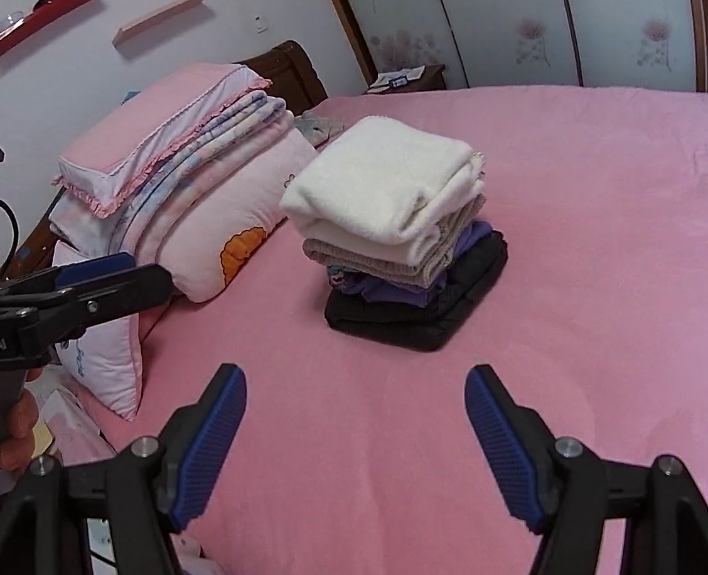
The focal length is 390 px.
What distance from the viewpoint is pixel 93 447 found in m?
0.634

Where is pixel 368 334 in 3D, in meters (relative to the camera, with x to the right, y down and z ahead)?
(0.027, 0.086, 0.691)

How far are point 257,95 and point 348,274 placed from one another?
2.048 ft

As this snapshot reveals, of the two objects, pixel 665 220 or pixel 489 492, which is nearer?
pixel 489 492

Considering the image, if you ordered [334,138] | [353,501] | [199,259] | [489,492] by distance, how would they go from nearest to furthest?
[489,492] < [353,501] < [199,259] < [334,138]

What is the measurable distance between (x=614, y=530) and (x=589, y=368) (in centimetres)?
24.9

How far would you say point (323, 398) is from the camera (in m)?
0.651

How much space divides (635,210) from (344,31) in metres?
2.100

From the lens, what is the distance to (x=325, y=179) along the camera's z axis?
0.594 meters

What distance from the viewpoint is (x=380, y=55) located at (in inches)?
84.12

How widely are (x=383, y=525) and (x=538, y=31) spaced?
2.176 meters

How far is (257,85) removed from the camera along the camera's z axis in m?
0.950

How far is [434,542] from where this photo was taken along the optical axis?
41.0 cm

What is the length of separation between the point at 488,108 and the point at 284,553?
1410 mm

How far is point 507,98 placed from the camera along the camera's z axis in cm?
121.8

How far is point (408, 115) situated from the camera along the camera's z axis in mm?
1388

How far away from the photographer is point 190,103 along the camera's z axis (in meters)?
0.827

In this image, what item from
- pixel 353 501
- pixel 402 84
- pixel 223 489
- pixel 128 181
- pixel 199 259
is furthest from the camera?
pixel 402 84

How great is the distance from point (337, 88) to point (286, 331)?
181.4 cm

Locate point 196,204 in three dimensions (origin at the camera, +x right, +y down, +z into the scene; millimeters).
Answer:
(-403, -208, 897)

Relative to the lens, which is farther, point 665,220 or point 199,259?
point 199,259

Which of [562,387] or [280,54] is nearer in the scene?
[562,387]

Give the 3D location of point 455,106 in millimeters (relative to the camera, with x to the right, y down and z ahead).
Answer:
(392, -694, 1315)
